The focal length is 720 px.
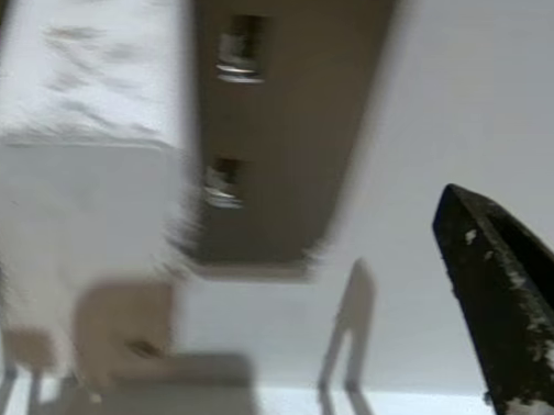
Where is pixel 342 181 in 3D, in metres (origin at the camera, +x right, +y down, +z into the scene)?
(0.014, -0.006, 0.167)

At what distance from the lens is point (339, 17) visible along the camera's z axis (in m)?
0.14

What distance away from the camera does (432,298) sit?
0.21m

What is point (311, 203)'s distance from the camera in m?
0.17

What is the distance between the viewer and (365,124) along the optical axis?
156mm

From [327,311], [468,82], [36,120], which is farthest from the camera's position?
[327,311]

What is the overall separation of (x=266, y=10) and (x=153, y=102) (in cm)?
4.4

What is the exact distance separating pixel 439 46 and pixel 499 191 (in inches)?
1.84

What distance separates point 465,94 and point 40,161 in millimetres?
101

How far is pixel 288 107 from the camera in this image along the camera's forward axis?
0.491ft

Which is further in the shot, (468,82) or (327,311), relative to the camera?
(327,311)

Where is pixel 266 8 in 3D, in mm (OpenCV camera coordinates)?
(-2, -36, 134)

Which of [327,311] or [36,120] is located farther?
[327,311]

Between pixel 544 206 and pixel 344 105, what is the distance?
6.7 cm

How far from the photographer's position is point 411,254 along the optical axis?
7.77 inches

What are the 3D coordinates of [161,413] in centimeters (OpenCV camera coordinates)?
(-3.4, 6.1, 20.9)

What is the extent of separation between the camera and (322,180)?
0.545ft

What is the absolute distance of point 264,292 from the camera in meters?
0.20

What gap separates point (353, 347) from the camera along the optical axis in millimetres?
217

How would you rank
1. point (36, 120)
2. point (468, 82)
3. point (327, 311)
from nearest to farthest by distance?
1. point (36, 120)
2. point (468, 82)
3. point (327, 311)

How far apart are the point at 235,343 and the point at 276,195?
62mm

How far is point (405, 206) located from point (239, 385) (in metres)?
0.08
